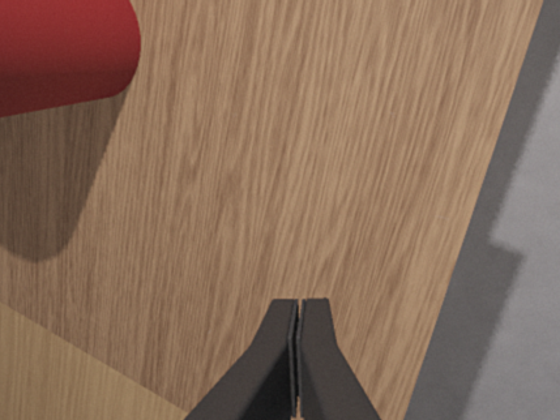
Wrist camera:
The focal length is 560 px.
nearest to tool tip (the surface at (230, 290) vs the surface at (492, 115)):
surface at (492, 115)
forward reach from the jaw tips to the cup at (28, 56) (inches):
5
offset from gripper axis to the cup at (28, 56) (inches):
5 left, 3 up
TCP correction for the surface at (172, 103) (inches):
3 left, 2 up
